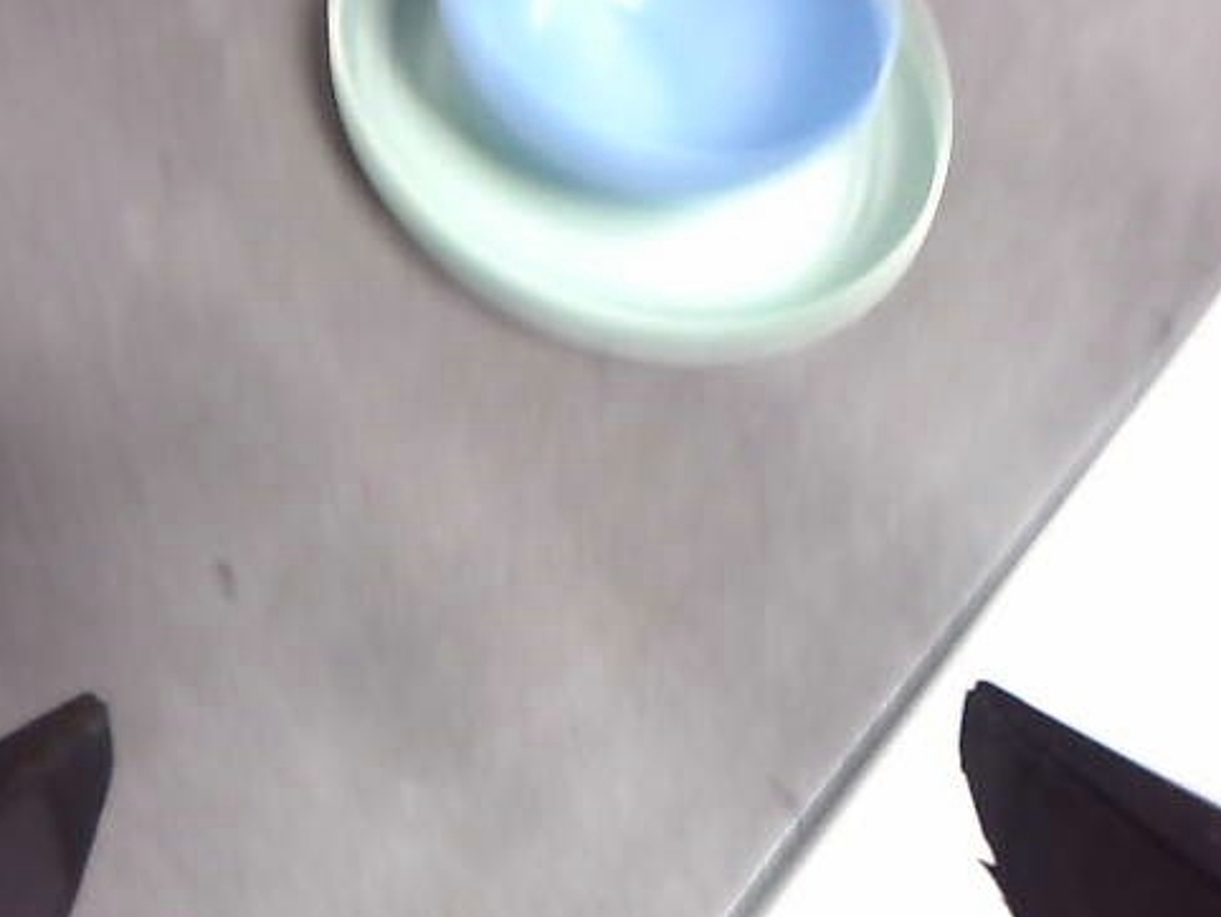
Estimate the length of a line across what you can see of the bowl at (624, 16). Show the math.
Physical size ≈ 13.2 cm
Opposite edges: (442, 16), (898, 16)
Apparent size = 898 − 442 = 456 px
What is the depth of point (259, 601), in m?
0.294
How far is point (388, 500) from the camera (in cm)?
31.1
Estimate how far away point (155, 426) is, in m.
0.303
